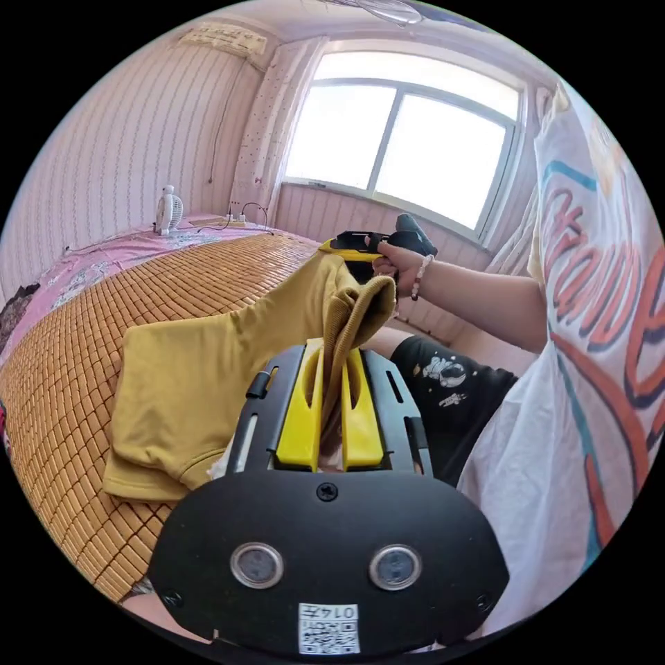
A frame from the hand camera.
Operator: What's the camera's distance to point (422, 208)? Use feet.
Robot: 4.6 ft
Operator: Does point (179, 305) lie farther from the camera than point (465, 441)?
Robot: Yes
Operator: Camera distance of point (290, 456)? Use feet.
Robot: 0.2 ft
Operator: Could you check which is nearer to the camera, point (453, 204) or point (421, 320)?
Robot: Point (453, 204)
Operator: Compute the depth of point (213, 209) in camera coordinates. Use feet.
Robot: 5.5 ft
